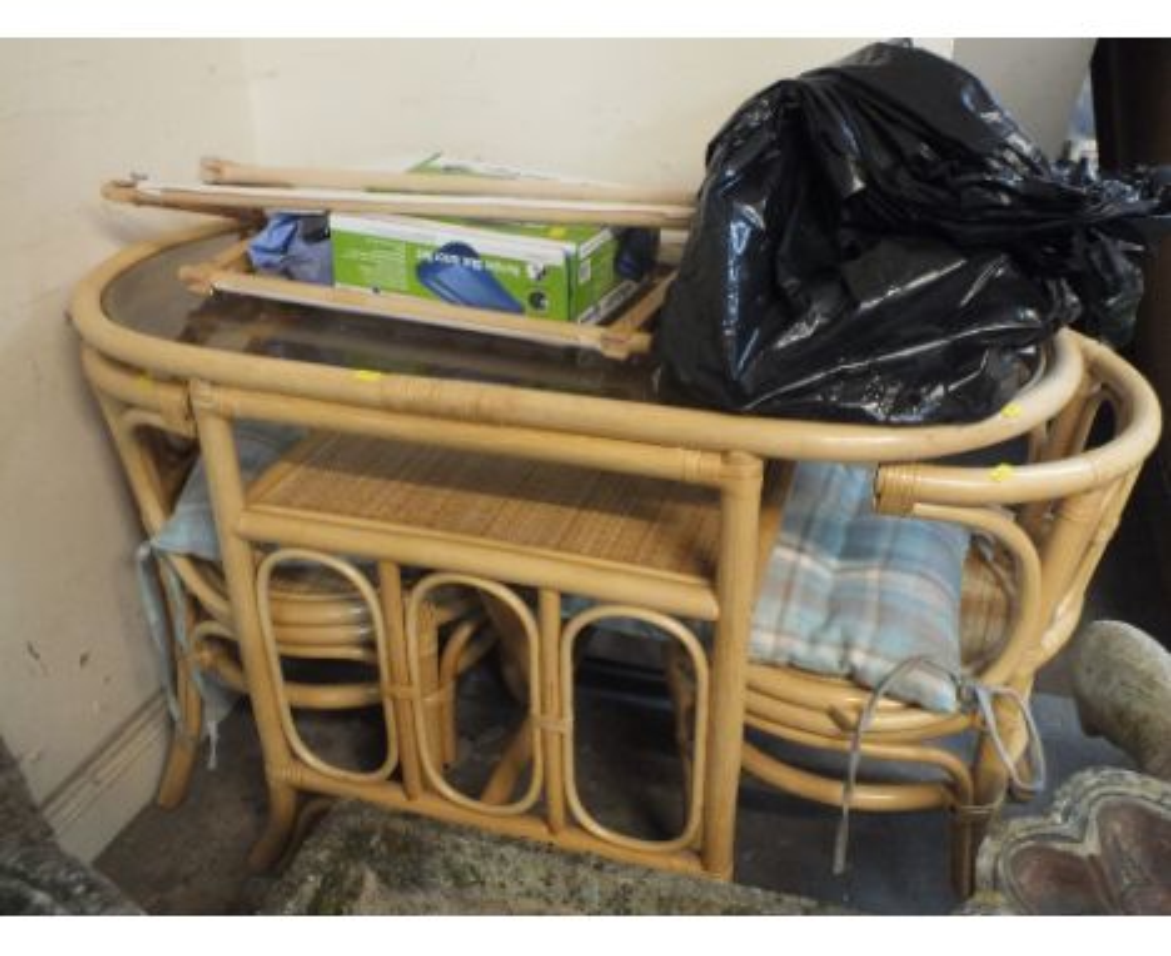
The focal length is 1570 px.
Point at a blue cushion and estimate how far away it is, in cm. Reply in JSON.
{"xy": [861, 589], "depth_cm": 181.9}
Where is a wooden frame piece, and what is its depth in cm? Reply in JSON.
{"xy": [431, 183], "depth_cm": 187.2}
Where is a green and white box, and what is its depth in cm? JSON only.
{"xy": [484, 261], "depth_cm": 171.6}
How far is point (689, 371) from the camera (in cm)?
154.9
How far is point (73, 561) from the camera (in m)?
2.025
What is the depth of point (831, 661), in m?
1.745
